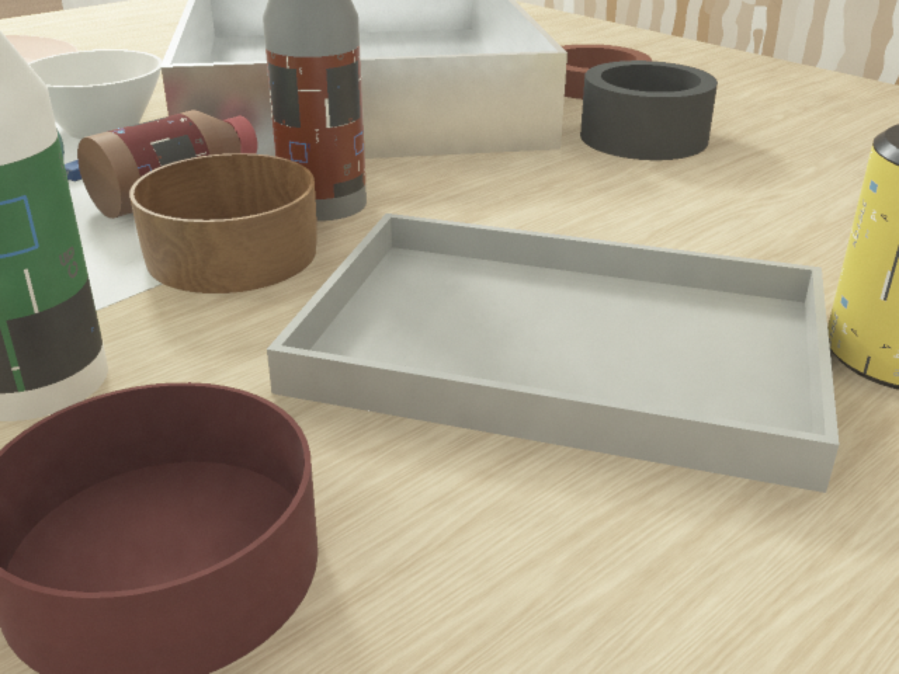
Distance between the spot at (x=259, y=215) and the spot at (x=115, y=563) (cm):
22.2
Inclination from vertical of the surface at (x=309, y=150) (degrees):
0
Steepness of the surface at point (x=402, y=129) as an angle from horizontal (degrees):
90
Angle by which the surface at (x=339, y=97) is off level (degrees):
90
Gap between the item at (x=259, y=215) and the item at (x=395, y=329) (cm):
3.5
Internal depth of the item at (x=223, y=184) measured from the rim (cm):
4.1
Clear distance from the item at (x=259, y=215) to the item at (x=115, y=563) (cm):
14.9
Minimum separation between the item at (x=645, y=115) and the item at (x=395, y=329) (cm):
20.2
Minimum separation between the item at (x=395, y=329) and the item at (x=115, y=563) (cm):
5.5
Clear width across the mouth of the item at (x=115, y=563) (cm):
10.9
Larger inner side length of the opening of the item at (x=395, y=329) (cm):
23.5
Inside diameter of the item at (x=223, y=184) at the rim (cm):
9.9
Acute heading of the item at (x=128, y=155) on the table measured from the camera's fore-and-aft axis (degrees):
44
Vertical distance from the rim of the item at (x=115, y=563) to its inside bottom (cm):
3.8
